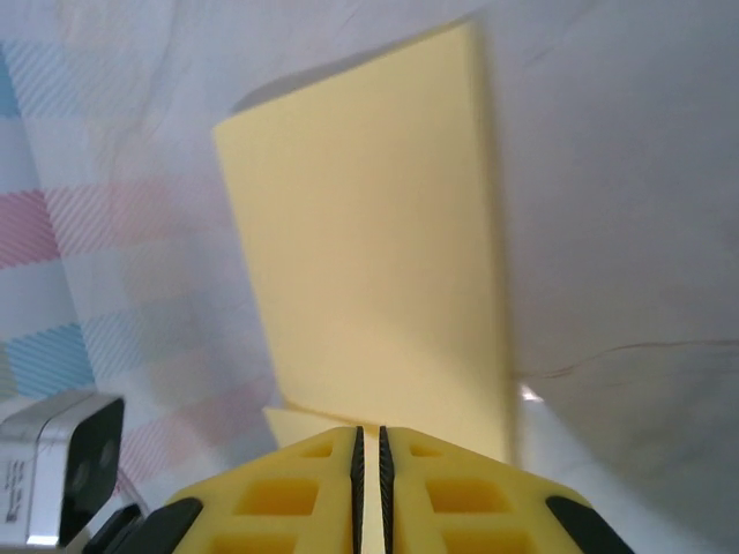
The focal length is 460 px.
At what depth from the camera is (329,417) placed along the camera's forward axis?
15.9 centimetres

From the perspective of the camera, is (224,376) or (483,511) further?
(224,376)

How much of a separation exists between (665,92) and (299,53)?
9.2cm

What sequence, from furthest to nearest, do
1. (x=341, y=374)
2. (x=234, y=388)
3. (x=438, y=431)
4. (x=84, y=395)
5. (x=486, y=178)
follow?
1. (x=234, y=388)
2. (x=84, y=395)
3. (x=341, y=374)
4. (x=438, y=431)
5. (x=486, y=178)

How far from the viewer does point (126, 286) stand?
1.078 feet

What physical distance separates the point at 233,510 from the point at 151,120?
0.206 meters

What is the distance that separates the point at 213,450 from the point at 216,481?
0.226 meters

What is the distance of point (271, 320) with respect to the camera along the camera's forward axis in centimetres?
17.2

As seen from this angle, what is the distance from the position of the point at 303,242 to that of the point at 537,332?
7.9 centimetres

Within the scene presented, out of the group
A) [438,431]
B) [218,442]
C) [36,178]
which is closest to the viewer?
[438,431]

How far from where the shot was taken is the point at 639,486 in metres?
0.083

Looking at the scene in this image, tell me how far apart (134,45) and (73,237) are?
300 millimetres

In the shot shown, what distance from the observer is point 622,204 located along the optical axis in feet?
0.241

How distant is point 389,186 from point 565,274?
4.7cm

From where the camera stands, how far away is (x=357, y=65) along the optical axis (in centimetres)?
10.9

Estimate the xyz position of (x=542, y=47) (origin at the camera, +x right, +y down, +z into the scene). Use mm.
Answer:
(30, -39, 77)

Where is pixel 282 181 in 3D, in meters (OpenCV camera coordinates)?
(-0.026, -0.031, 0.145)

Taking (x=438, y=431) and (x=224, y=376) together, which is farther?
(x=224, y=376)

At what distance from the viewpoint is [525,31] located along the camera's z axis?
0.078 metres

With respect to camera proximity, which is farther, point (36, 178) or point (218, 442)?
point (36, 178)

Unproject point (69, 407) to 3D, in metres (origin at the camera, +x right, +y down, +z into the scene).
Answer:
(-0.107, 0.047, 0.163)

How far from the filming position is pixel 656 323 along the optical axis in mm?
74

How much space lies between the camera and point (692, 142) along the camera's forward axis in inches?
2.55
